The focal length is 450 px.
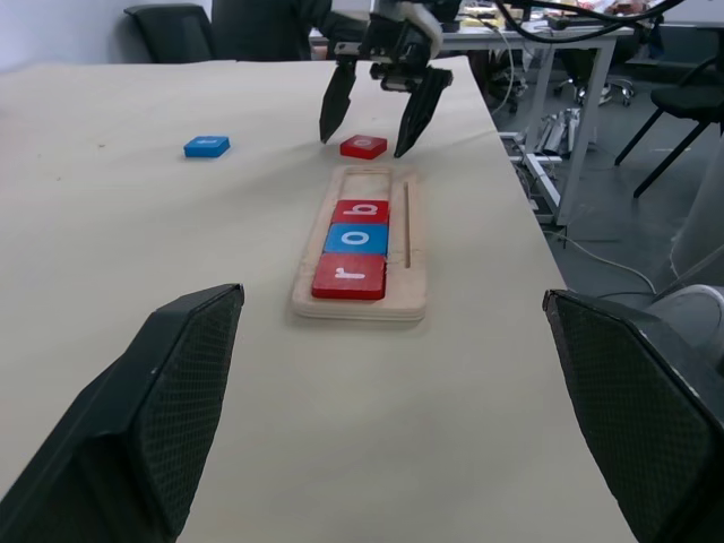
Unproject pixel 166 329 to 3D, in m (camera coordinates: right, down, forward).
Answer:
(-0.031, 0.009, 0.069)

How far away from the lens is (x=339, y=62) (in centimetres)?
36.6

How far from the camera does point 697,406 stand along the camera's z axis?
0.058 metres

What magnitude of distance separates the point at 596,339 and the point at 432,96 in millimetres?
298

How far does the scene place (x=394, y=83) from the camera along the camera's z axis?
1.147 feet

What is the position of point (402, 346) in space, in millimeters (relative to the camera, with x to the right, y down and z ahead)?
(16, 29, 178)

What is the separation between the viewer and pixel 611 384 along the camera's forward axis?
7.4cm

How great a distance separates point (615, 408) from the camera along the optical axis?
0.073 meters

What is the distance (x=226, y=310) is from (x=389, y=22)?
0.300 m

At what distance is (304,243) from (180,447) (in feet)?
0.613

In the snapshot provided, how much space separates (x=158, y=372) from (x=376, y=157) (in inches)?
12.24

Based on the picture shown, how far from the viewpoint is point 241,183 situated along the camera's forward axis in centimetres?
32.1

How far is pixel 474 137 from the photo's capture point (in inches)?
15.08

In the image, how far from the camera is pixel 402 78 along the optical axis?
342 mm

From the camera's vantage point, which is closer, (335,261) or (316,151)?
(335,261)

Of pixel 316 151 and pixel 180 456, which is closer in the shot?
pixel 180 456

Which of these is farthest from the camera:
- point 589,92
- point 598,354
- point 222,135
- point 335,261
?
point 589,92

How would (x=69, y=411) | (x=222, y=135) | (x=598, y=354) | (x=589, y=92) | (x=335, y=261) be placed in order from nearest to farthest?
(x=69, y=411)
(x=598, y=354)
(x=335, y=261)
(x=222, y=135)
(x=589, y=92)

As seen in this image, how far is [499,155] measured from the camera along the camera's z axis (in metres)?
0.346

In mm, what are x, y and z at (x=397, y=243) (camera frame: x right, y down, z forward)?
(19, -16, 231)

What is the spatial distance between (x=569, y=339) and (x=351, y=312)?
110mm

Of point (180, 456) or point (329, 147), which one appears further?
point (329, 147)

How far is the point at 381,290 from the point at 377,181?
13.1cm
